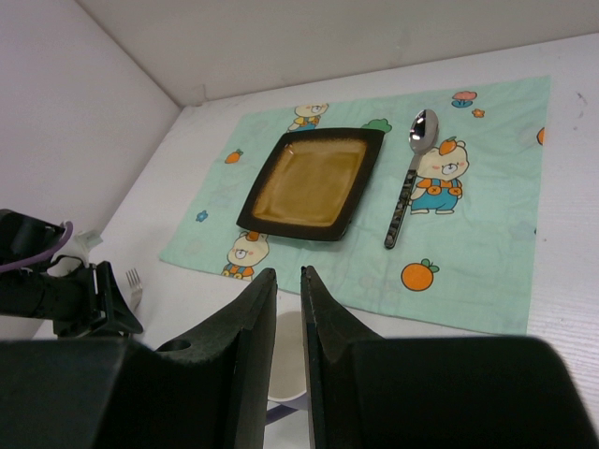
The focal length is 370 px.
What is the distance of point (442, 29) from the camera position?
0.56m

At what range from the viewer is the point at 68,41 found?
752 millimetres

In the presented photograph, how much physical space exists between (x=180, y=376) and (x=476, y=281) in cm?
39.3

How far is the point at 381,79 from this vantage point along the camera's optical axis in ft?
2.10

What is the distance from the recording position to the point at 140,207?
2.591 feet

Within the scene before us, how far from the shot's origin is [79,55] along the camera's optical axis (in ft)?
2.53

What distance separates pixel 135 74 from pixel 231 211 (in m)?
0.49

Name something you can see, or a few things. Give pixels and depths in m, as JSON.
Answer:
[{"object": "cup", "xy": [285, 365], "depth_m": 0.362}]

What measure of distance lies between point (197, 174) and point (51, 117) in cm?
31.2

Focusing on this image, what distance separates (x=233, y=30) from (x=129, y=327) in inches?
22.10

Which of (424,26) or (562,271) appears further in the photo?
(424,26)

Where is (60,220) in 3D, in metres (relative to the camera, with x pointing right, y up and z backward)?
(-0.500, 0.015, -0.760)

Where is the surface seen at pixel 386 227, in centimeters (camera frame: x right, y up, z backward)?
(10.7, -0.1, -46.8)

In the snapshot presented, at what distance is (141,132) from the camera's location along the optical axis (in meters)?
0.89

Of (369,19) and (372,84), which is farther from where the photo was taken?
(372,84)

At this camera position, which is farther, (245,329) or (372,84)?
(372,84)

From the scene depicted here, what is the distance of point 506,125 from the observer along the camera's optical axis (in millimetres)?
466

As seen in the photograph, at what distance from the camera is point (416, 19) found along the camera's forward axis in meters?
0.56
